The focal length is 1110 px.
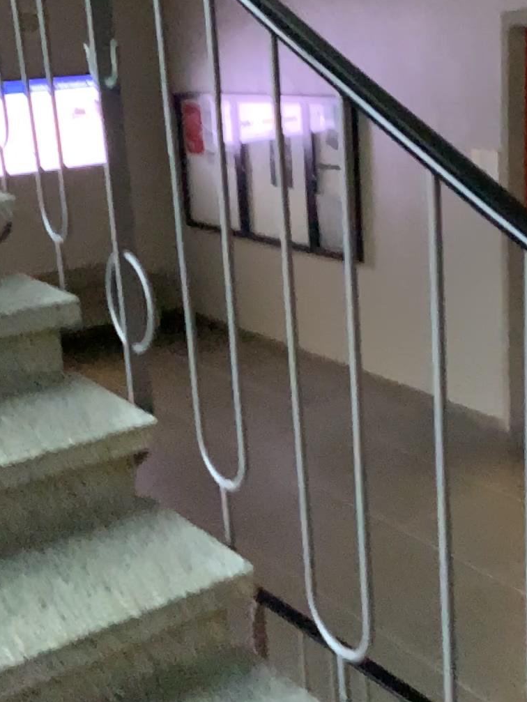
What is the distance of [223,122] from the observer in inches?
61.0

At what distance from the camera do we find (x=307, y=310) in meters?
1.49

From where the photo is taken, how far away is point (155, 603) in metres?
1.62

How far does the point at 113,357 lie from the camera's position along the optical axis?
7.04 feet

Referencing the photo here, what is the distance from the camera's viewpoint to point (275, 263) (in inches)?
59.8

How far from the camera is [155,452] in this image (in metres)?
2.00

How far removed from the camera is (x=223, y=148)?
1.56 metres

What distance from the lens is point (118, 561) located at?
176cm

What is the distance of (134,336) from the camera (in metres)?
1.94
